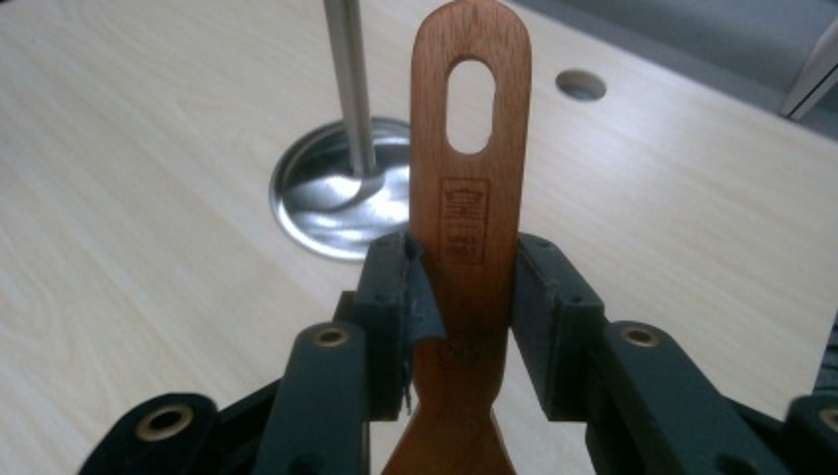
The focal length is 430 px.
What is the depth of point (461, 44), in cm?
8.7
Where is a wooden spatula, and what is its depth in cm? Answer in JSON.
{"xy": [463, 185], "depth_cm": 9.1}
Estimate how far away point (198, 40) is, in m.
0.434
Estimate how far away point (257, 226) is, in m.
0.317
